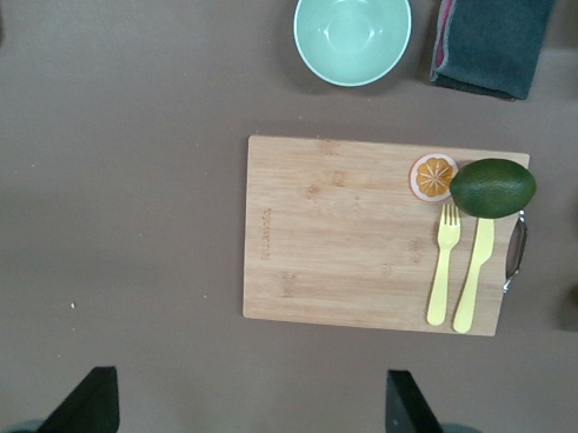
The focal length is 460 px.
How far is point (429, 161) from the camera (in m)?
0.531
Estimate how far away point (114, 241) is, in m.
0.600
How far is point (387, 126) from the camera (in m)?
0.540
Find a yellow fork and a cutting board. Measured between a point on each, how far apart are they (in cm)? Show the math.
Yellow fork: at (450, 230), depth ≈ 54.5 cm
Cutting board: at (343, 239), depth ≈ 56.5 cm
Difference across the image ≈ 12.7 cm
Depth difference = 56.5 - 54.5 = 2.0 cm
Straight-line distance = sqrt(difference across the image^2 + depth difference^2) = sqrt(12.7^2 + 2.0^2) = 12.9 cm
